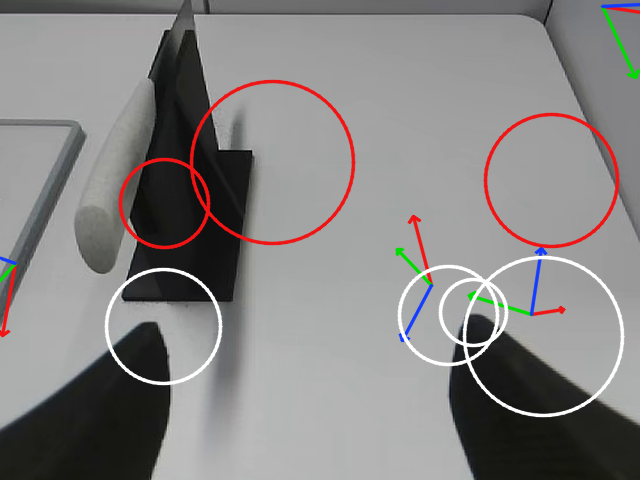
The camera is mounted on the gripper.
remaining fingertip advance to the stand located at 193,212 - 276 mm.
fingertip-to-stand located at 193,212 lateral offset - Left by 81 mm.
